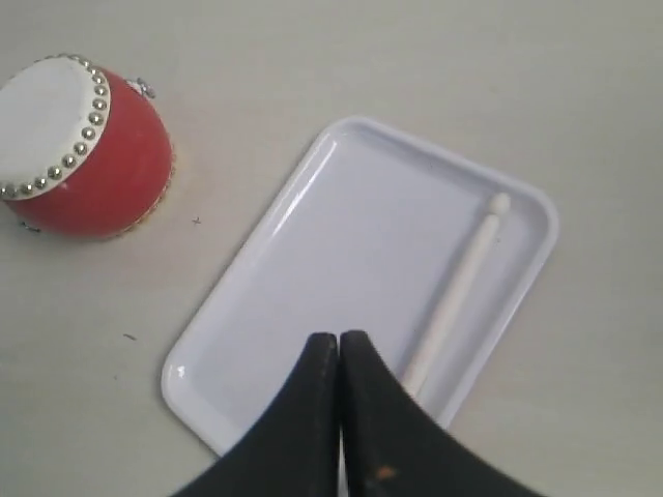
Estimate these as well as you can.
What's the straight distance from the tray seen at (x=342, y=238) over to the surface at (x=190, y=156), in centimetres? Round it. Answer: 17 centimetres
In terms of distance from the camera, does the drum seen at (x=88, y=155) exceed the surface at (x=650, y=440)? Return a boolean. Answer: True
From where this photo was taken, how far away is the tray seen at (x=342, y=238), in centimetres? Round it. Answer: 38 centimetres
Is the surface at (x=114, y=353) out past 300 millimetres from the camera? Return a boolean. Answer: True
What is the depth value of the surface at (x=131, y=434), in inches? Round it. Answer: 15 inches
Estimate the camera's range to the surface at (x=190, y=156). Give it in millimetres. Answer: 459 millimetres
